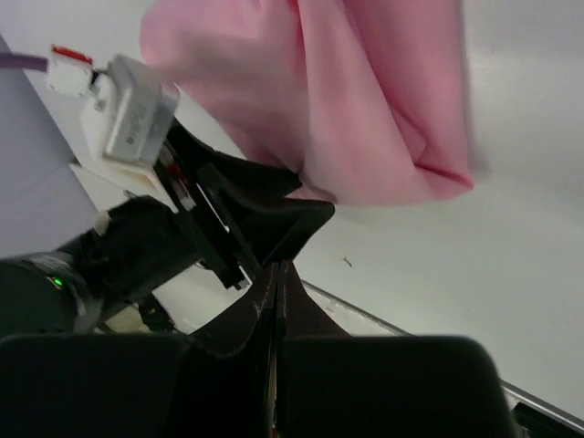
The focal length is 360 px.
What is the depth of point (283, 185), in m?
0.305
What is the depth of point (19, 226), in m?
0.666
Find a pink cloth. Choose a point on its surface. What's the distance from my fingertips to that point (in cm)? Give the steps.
Where the fingertips would meet: pixel (281, 268), depth ~ 14.9 cm
Pink cloth: pixel (339, 91), depth ~ 20.1 cm
Forward = object depth - fingertip depth = 20.1 - 14.9 = 5.2 cm
Right of the fingertips ~ 3.1 cm
Down from the fingertips ~ -9.2 cm
Distance = sqrt(forward**2 + right**2 + down**2) = sqrt(5.2**2 + 3.1**2 + (-9.2)**2) = 11.0 cm
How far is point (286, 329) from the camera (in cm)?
7.8
